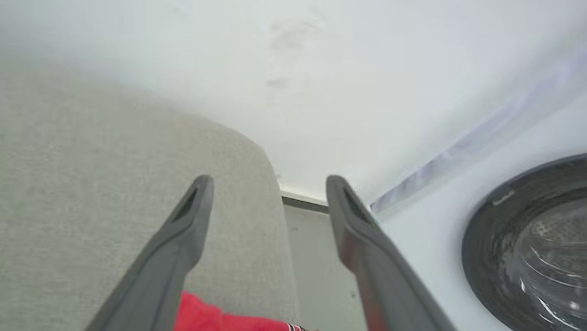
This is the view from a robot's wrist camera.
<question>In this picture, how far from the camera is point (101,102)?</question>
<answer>0.312 m from the camera.</answer>
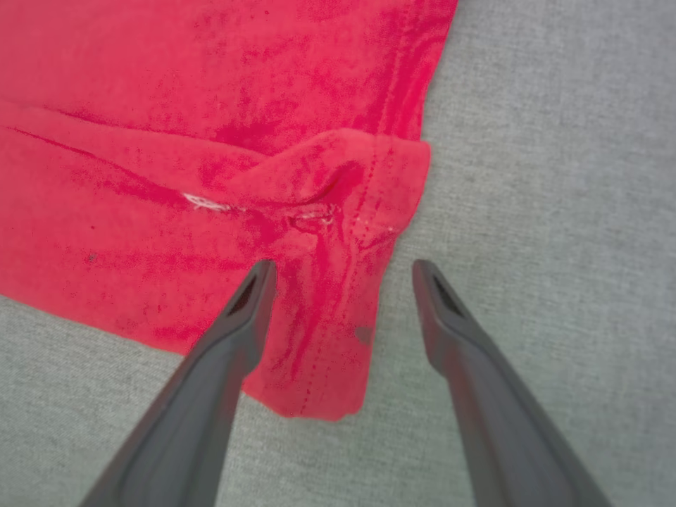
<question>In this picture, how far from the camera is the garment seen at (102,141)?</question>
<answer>0.137 m from the camera.</answer>
